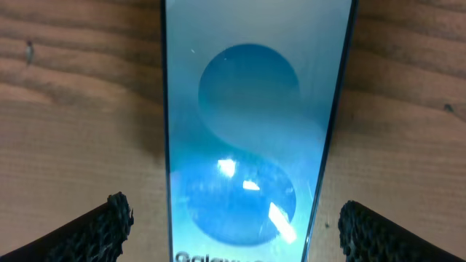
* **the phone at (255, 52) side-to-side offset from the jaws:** 9mm to the right
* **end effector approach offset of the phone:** 28mm
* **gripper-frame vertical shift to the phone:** 59mm up
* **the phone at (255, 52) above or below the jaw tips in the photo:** above
